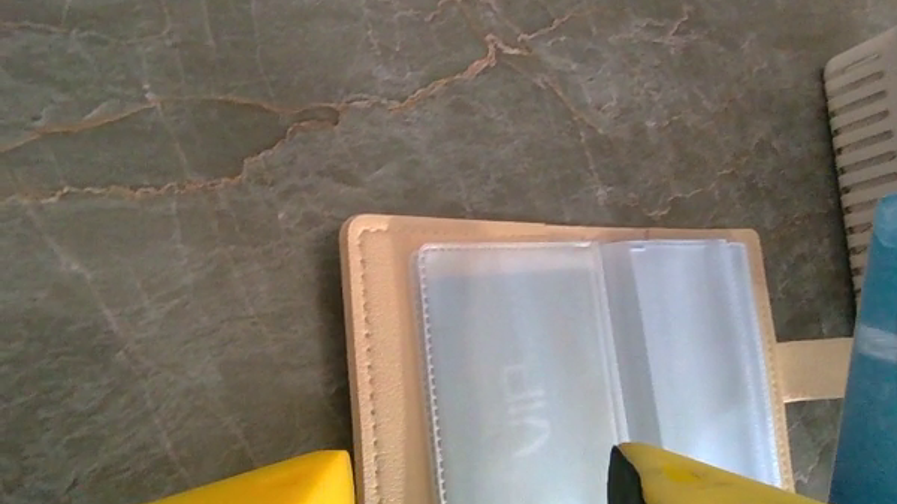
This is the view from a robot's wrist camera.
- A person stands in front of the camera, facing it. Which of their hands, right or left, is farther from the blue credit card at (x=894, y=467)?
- right
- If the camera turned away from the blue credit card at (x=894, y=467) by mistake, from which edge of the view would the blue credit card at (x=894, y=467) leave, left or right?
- right
